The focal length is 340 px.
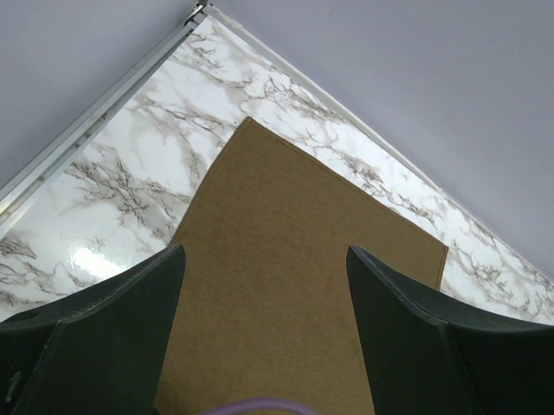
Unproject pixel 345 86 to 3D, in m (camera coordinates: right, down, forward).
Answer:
(0.126, -0.237, 0.640)

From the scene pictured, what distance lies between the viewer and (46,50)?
1.102 feet

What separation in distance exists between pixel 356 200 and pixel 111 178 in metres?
0.40

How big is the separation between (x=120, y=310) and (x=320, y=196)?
50.7 cm

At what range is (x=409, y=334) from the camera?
8.0 cm

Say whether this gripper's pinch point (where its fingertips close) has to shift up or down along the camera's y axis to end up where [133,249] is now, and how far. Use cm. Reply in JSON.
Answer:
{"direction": "down", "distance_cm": 3.0}

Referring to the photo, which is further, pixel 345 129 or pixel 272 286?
pixel 345 129

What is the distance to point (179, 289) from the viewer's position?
0.14 meters

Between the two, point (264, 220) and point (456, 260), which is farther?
point (456, 260)

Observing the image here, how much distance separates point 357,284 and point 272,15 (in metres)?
0.59

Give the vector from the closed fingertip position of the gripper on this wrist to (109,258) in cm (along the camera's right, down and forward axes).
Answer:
(-20.4, 4.0, 26.8)

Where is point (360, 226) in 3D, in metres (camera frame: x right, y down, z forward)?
(0.144, 0.027, 0.602)

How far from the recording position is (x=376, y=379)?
109 millimetres

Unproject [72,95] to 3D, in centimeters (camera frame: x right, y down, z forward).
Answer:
(-26.2, -14.7, 42.5)

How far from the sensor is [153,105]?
1.637 ft

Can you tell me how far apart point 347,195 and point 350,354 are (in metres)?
0.26

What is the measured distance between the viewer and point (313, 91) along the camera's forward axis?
2.132 ft

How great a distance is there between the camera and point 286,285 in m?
0.51

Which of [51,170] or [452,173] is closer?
[51,170]

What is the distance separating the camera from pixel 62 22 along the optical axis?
33.2 cm

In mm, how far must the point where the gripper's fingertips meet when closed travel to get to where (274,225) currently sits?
380

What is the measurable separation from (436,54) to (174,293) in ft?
1.81

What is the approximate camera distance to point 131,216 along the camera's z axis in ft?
1.45

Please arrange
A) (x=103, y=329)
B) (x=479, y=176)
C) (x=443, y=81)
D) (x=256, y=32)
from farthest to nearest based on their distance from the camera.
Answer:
(x=479, y=176) > (x=256, y=32) > (x=443, y=81) > (x=103, y=329)

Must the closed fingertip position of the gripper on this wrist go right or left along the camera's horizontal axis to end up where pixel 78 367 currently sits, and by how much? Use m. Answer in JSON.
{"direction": "left", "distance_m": 0.037}

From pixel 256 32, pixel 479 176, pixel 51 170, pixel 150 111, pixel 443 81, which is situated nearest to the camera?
pixel 51 170
